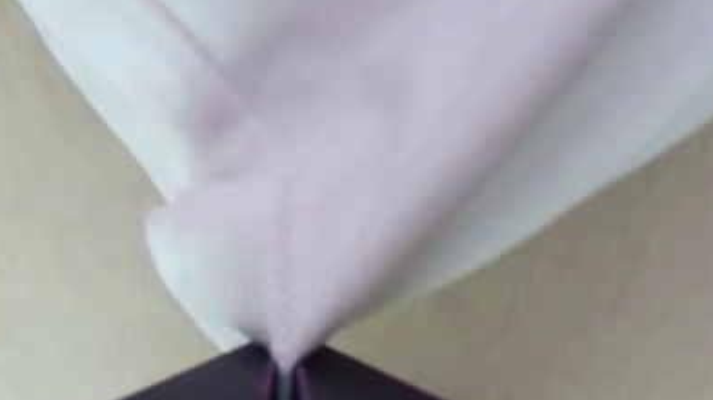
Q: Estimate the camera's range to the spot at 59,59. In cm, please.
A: Maybe 12.1 cm.
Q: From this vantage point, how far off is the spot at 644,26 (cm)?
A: The camera is 14.5 cm from the spot at 644,26.
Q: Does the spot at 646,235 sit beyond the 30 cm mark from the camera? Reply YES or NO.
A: NO
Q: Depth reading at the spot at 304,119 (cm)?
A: Roughly 13.5 cm.
